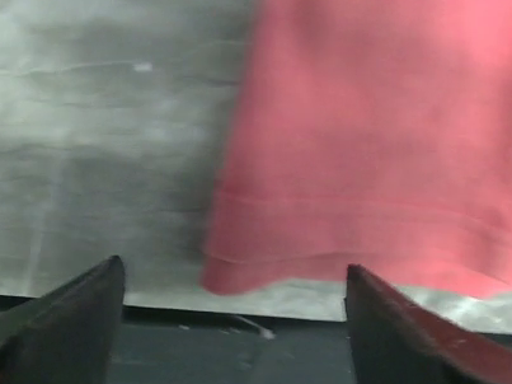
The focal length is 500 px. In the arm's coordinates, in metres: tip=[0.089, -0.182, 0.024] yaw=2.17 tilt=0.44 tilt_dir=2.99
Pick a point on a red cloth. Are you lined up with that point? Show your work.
Red cloth: pixel (452, 82)
Where the gripper would land: (227, 260)
Gap right in the picture ≈ 0.072 m
Gap up in the picture ≈ 0.047 m
Picture right, in the arm's axes = (cos(yaw), sin(yaw)) = (cos(2.17), sin(2.17)) = (-0.564, 0.826)
Picture up, in the arm's axes = (-sin(yaw), cos(yaw)) = (-0.826, -0.564)
Move = gap right · picture right + gap up · picture up = 0.072 · (-0.564, 0.826) + 0.047 · (-0.826, -0.564) = (-0.079, 0.033) m
Target = tip + move = (0.089, -0.182) + (-0.079, 0.033) = (0.010, -0.149) m
Length of the move = √((-0.079)² + 0.033²) = 0.086 m
Lined up (within 0.02 m)? 0.086 ≥ 0.02, so no
